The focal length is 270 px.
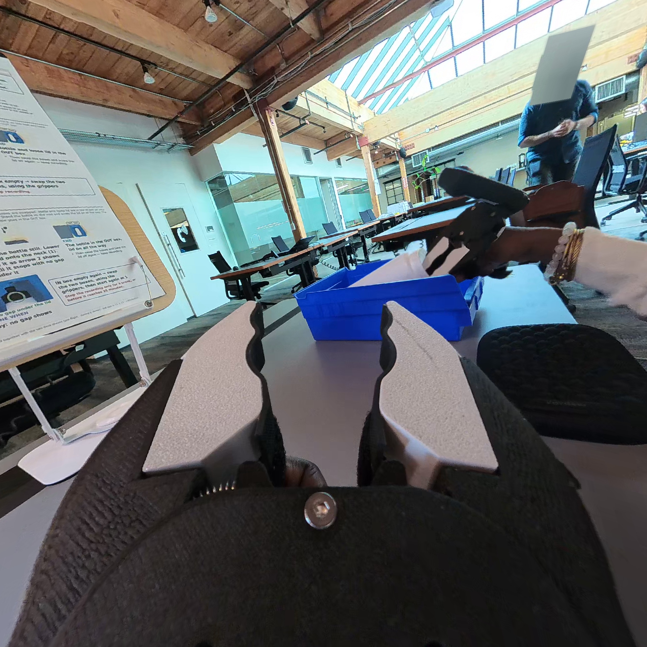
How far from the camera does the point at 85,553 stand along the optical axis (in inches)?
1.87

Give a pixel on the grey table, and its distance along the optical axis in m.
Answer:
(315,395), 0.357 m

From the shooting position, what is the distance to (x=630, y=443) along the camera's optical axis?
191mm

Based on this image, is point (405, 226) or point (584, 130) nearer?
point (405, 226)

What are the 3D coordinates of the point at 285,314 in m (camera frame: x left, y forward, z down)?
(0.115, 0.819, -0.028)

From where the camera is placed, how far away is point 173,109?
4.389 m

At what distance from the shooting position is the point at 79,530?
0.165 feet

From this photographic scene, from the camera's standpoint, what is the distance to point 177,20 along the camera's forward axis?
304.0 centimetres

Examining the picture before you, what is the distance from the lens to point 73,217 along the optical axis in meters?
0.421

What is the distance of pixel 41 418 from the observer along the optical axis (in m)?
0.379

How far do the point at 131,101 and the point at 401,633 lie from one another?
5.682m

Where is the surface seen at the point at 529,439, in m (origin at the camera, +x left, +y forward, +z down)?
(-0.049, 0.065, 0.028)

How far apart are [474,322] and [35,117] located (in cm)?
76.9

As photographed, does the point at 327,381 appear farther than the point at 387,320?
Yes

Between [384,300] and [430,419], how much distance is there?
35.8 centimetres

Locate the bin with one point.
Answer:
(377, 310)

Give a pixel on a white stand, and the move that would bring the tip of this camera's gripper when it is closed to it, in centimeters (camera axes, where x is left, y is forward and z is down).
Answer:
(63, 224), offset (38.8, 26.2, -13.9)

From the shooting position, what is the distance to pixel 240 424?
0.226 feet

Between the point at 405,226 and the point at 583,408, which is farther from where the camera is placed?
the point at 405,226

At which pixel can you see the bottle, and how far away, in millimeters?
(389, 272), 457 millimeters

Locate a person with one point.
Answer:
(556, 137)

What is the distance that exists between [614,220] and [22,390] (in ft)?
17.590
